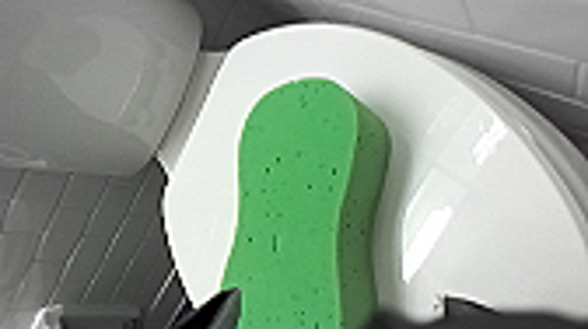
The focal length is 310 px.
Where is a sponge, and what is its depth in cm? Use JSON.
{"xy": [302, 211], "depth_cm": 22.3}
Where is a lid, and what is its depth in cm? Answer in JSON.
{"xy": [456, 176], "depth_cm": 21.9}
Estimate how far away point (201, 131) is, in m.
0.429
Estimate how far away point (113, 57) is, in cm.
44.3
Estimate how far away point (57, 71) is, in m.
0.409
